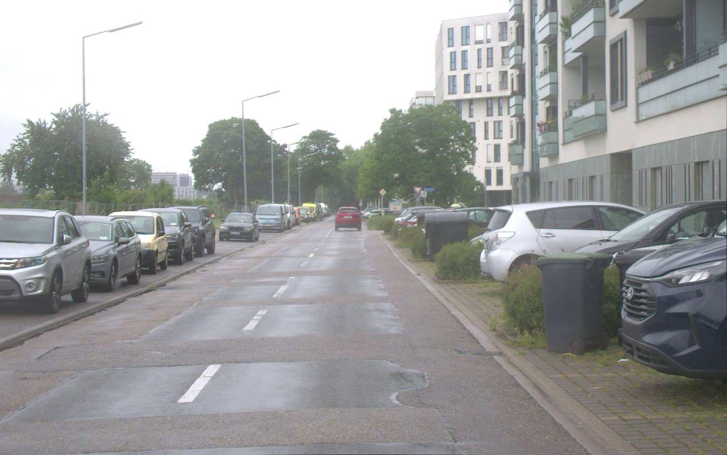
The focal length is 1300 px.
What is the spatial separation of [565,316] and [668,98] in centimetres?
2920

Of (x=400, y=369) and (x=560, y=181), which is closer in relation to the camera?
(x=400, y=369)

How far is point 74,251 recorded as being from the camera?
21.1 meters

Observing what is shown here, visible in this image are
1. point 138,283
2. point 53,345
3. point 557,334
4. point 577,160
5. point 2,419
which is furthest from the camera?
point 577,160

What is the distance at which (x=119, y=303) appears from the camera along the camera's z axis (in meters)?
23.3

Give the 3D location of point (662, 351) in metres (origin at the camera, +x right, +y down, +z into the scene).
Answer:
(2.29, 0.97, 9.85)

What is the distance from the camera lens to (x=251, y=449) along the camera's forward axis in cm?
845

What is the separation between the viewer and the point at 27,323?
19081 mm

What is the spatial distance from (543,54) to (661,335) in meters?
62.5

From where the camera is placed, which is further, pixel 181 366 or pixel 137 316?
pixel 137 316

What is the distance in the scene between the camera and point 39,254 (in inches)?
783

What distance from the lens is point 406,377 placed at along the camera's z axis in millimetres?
11987

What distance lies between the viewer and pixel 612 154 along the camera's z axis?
50.6m

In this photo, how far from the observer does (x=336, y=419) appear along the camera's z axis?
9554mm

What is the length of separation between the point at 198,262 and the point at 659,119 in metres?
15.8

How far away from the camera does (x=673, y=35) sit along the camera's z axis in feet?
161

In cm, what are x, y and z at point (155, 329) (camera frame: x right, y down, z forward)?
(-284, 146, 1790)

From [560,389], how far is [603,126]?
39.2 metres

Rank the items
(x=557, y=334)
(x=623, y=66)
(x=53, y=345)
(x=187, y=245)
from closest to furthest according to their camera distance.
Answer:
1. (x=557, y=334)
2. (x=53, y=345)
3. (x=187, y=245)
4. (x=623, y=66)

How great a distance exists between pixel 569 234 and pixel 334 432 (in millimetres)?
14088

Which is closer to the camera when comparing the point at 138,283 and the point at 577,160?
the point at 138,283

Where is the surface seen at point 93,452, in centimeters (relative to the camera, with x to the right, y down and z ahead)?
(-178, 151, 861)

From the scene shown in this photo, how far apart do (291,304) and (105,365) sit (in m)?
8.35
